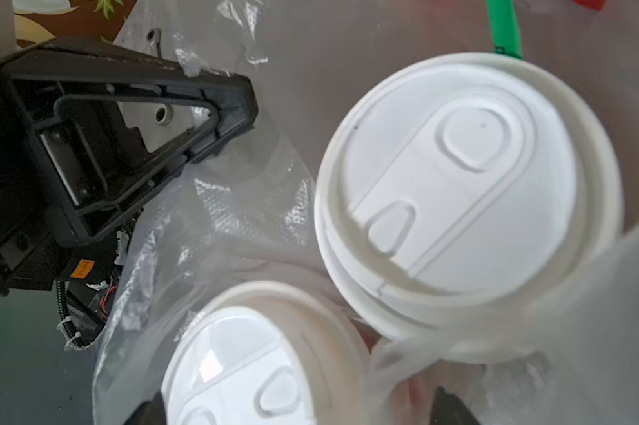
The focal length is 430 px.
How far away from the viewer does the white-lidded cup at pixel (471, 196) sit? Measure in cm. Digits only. 11.9
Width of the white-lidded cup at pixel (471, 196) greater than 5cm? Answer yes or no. yes
